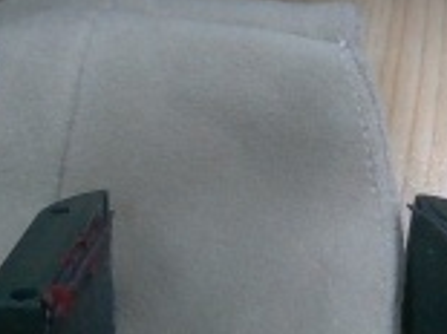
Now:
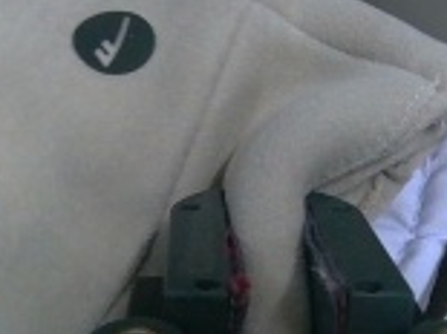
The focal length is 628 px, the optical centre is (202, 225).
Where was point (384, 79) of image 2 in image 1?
moved
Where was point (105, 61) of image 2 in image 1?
moved
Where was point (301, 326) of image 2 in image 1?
moved
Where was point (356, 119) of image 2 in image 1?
moved
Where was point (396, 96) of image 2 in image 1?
moved
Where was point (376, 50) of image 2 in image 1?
moved
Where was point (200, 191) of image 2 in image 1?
moved
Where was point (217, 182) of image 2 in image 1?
moved
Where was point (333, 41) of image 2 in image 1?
moved
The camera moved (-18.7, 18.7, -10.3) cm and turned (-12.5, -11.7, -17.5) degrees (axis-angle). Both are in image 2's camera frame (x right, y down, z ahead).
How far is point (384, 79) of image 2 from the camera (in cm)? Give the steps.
In image 1: it moved, so can't triangulate
Estimated depth ~ 10.8 cm
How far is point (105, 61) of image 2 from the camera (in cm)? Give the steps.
In image 1: it moved, so can't triangulate
Estimated depth ~ 12.3 cm
